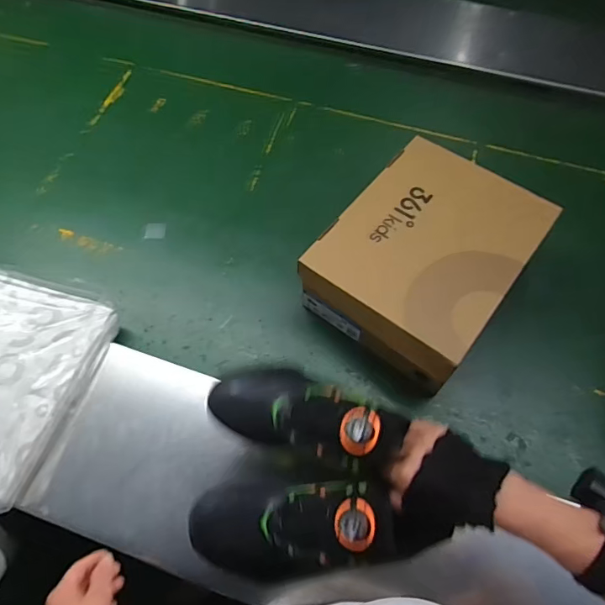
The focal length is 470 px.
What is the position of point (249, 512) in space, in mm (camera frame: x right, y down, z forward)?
(-54, 216, 485)

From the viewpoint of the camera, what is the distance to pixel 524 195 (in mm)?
694

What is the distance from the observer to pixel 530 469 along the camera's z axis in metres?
0.642

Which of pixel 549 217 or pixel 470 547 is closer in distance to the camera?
pixel 470 547

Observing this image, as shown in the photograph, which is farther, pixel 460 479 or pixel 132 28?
pixel 132 28

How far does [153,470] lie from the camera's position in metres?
0.623

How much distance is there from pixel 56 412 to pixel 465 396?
0.560 meters

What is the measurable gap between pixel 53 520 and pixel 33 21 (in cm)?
114.9

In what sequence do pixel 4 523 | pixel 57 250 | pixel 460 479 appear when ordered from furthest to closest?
pixel 57 250, pixel 4 523, pixel 460 479

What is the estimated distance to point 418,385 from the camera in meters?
0.686

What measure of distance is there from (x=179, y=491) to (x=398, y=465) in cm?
31.2

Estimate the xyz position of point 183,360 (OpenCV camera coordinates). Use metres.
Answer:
(-0.181, 0.087, 0.718)

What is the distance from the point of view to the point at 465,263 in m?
0.638

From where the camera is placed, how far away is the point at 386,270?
65.2 cm

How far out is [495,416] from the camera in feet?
2.135

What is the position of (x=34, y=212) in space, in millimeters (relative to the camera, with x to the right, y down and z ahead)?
(-478, -161, 842)

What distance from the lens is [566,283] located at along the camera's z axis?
815mm

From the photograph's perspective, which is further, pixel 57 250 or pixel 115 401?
pixel 57 250

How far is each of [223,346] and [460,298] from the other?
0.352m

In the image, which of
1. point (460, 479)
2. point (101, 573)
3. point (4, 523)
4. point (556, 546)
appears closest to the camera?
point (556, 546)

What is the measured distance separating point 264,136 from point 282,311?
39.5cm

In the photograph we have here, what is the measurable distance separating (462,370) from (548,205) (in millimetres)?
263

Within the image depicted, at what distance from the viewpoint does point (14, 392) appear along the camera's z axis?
0.632 meters
